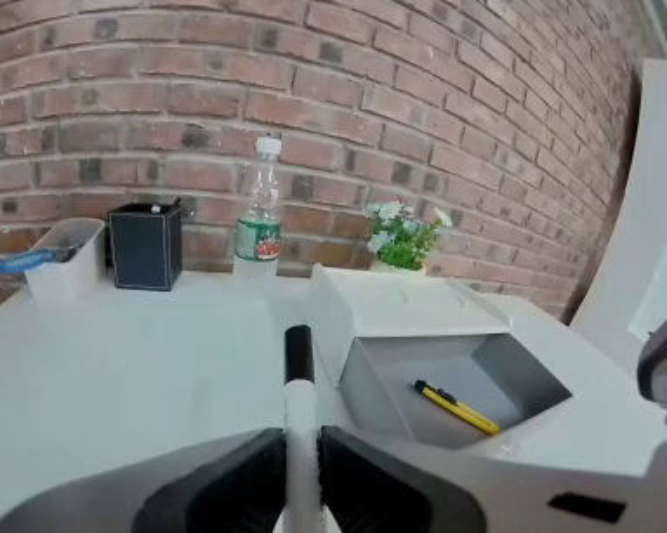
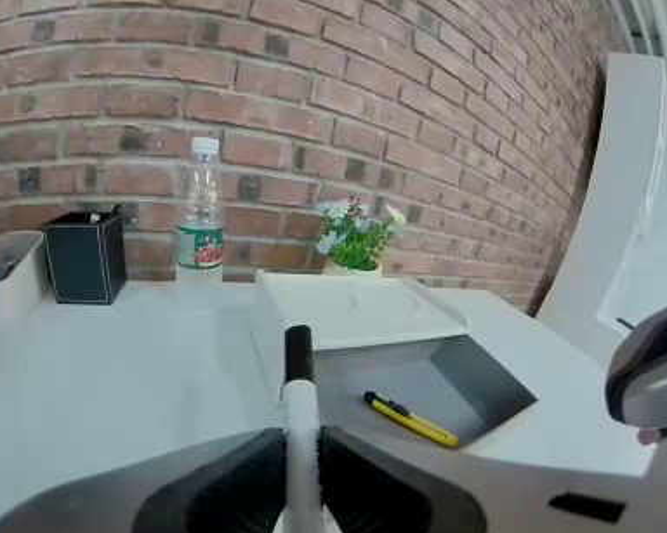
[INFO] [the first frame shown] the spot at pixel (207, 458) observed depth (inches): 2.5
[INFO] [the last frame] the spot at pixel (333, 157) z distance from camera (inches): 18.4
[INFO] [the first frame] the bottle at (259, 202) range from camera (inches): 13.4
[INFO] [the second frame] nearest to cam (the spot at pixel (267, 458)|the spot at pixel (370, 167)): spot at pixel (267, 458)
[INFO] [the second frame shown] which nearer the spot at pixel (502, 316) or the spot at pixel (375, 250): spot at pixel (375, 250)
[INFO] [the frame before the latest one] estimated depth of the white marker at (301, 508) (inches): 3.1
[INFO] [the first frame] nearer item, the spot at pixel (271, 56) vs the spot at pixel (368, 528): spot at pixel (368, 528)
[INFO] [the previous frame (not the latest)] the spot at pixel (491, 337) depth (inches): 13.1
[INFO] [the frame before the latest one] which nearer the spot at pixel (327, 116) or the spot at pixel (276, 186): spot at pixel (276, 186)
